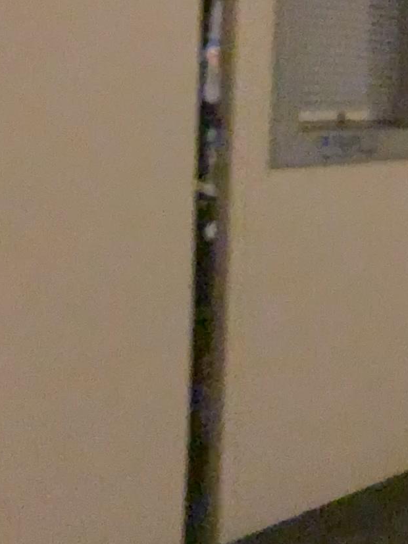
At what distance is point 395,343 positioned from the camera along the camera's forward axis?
450 centimetres

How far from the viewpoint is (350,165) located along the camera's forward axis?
13.2ft

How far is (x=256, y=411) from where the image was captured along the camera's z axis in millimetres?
3759

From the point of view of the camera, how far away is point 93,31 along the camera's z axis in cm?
289

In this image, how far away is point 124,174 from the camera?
3.07m

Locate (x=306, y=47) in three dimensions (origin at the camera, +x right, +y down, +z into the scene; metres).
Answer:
(0.37, -0.81, 3.74)

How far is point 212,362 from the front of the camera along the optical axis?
3522mm

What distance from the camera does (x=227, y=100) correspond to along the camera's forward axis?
3.37 m

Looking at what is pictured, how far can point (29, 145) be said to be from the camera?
2769 mm

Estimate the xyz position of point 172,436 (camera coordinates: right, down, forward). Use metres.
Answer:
(-0.10, 0.53, 3.46)

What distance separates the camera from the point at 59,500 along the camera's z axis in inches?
120
